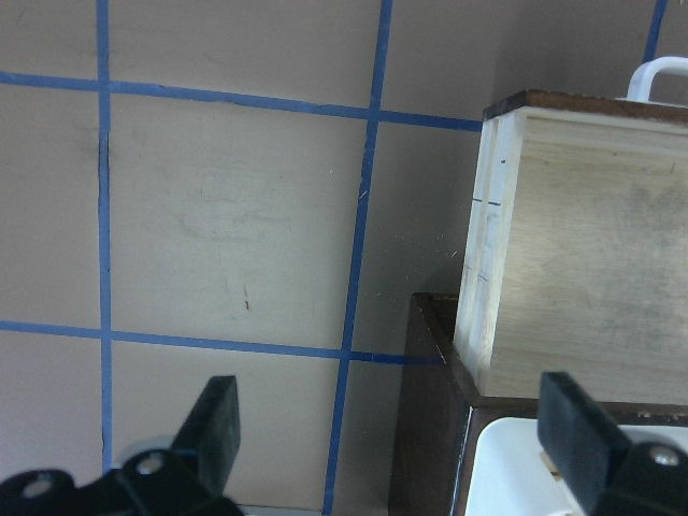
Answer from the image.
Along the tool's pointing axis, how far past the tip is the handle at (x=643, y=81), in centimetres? 18.2 cm in the pointing direction.
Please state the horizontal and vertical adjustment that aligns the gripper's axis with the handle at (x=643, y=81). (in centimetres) Move the gripper 16.5 cm to the right and 11.3 cm up.
